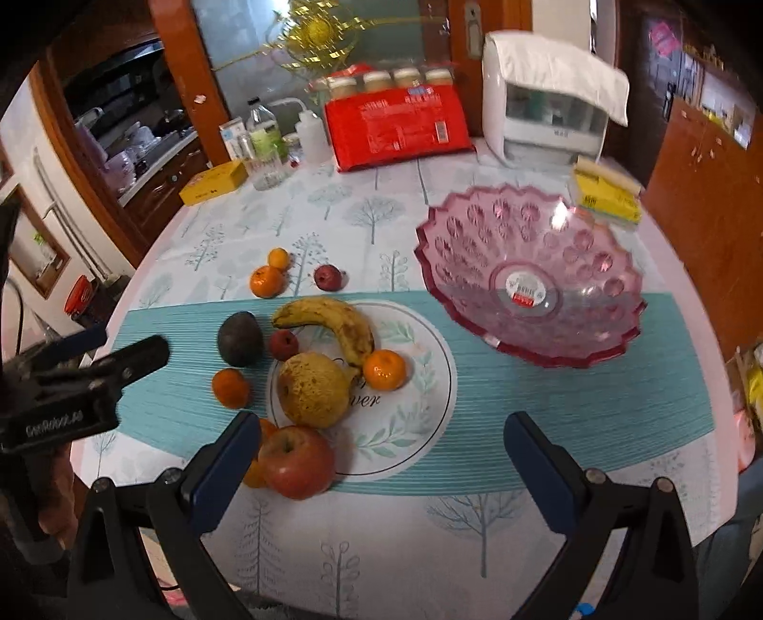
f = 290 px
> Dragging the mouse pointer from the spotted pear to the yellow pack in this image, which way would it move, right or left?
right
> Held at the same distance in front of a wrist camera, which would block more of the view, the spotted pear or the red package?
the red package
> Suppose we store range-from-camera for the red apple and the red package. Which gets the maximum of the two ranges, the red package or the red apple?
the red package
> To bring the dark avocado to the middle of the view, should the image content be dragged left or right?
right
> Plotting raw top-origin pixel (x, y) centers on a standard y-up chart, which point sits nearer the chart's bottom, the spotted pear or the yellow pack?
the yellow pack
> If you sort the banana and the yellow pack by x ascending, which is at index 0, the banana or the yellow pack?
the banana
